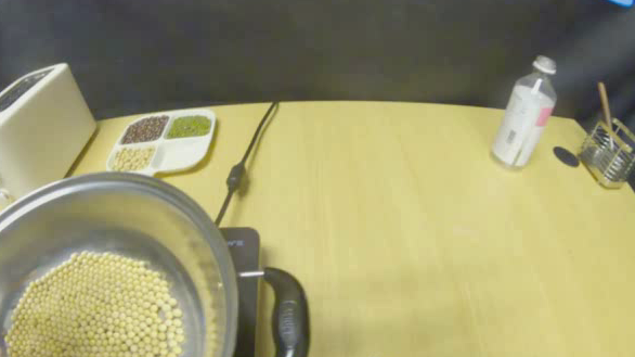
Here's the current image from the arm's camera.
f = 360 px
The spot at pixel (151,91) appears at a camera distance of fifty-five centimetres.
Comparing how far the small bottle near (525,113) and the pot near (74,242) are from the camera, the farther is the small bottle.
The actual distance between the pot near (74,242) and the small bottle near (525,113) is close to fifty-five centimetres.
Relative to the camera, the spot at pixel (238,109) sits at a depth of fifty-six centimetres.
